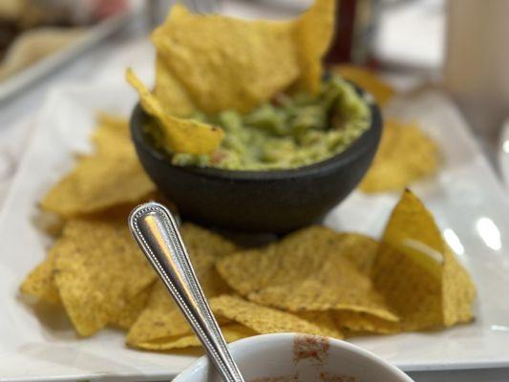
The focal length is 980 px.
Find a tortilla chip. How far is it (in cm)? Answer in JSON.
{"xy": [305, 274], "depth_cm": 49.1}
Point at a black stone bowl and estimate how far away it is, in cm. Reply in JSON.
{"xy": [258, 186], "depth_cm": 48.5}
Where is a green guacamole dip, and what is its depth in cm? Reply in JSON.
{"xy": [285, 131], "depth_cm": 54.3}
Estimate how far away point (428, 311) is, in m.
0.469
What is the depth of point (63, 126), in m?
0.634
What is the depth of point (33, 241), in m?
0.525
